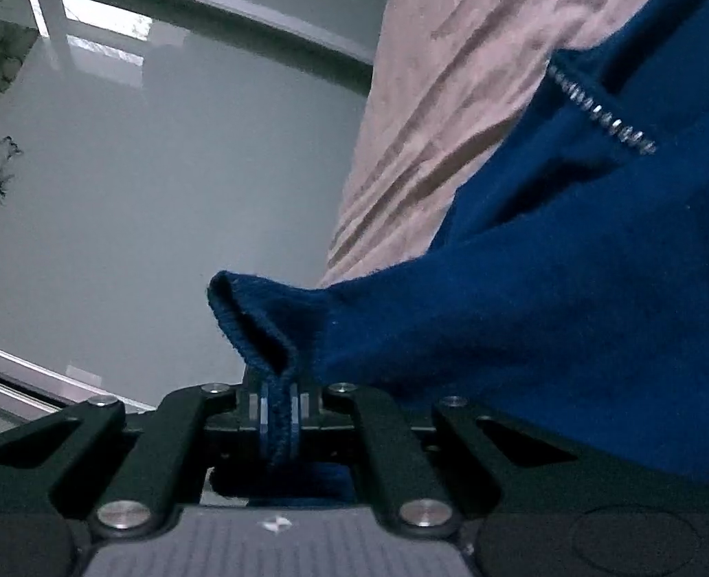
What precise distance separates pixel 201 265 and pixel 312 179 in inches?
9.69

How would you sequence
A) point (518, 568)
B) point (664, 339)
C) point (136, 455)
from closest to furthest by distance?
1. point (518, 568)
2. point (136, 455)
3. point (664, 339)

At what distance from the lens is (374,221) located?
1.363 feet

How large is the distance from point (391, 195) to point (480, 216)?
0.530 feet

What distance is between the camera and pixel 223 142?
2.740 ft

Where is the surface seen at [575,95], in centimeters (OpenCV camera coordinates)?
(9.9, -8.0, 19.8)

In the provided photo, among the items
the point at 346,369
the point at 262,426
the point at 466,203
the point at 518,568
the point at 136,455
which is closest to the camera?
the point at 518,568

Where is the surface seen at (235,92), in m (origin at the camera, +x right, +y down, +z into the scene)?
(-0.206, -0.349, 0.849)

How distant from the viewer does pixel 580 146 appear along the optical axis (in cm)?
19.2

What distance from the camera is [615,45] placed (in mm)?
179

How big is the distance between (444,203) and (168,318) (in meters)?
0.592

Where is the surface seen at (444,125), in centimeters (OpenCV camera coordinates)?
(6.4, -11.0, 33.8)

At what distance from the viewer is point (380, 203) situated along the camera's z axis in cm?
41.0

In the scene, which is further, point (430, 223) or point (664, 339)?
point (430, 223)

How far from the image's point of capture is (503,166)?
24.4 centimetres

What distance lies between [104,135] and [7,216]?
0.218 metres

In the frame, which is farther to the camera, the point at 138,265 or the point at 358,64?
the point at 358,64

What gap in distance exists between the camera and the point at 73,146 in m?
0.741

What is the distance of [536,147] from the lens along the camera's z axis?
0.219 metres

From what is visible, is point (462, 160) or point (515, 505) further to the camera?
point (462, 160)

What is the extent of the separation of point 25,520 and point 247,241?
808 millimetres

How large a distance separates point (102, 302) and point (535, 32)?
2.373ft

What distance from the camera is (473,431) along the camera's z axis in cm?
8.1
